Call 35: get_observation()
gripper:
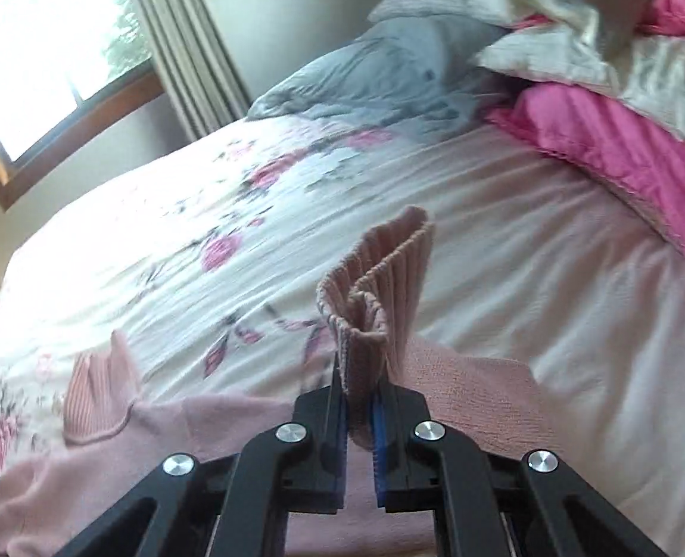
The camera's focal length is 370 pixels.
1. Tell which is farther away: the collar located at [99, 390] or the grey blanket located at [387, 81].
grey blanket
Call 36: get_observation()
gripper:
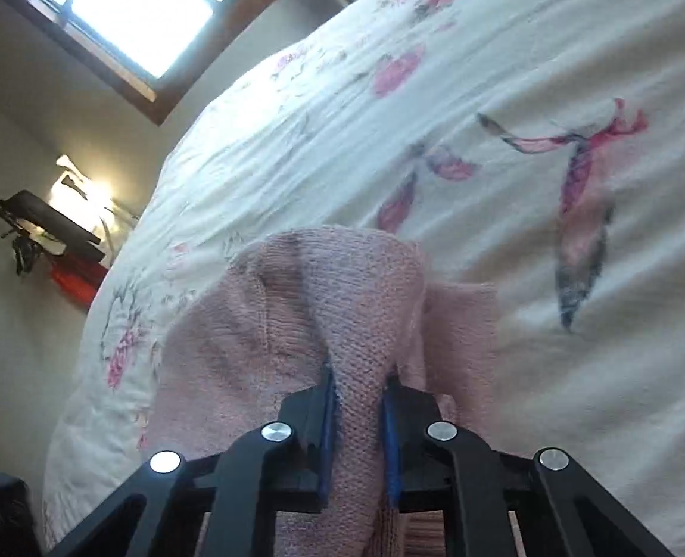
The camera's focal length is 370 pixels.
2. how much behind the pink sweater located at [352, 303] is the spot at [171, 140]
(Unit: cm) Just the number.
199.4
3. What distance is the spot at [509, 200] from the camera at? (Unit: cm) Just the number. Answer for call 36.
17.5
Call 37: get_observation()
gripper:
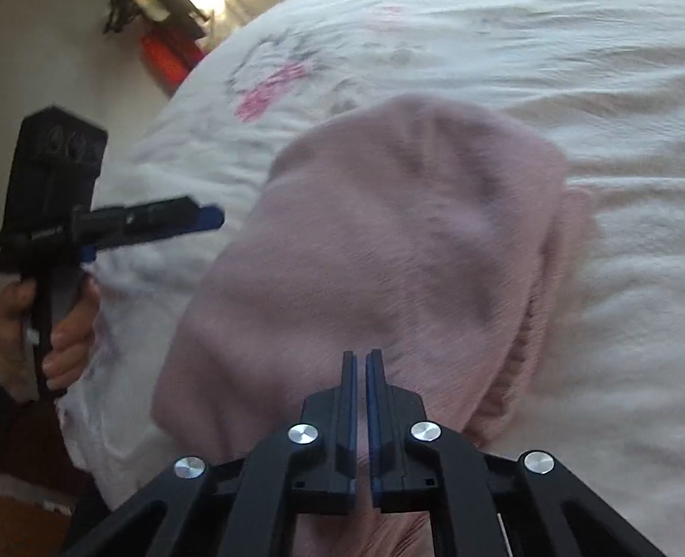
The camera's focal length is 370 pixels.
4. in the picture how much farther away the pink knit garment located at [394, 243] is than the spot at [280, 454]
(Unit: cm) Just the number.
11.4
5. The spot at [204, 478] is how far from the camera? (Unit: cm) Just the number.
6.5
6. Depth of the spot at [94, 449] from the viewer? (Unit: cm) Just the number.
35.7
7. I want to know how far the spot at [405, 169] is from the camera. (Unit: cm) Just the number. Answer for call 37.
20.3
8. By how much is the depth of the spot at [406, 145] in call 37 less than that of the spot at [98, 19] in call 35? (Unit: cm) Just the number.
103.7
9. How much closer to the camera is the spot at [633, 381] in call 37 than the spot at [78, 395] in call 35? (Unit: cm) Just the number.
29.1
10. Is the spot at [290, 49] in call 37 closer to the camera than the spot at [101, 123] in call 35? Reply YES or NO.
YES
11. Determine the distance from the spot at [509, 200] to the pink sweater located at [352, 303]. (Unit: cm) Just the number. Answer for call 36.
11.0
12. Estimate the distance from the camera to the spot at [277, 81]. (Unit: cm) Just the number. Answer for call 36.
87.0
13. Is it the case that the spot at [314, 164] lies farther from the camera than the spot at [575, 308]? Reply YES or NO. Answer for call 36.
YES
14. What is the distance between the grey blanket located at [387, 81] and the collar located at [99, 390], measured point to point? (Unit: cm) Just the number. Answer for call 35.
80.0
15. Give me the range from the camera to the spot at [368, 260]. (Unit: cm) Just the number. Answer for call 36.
13.3
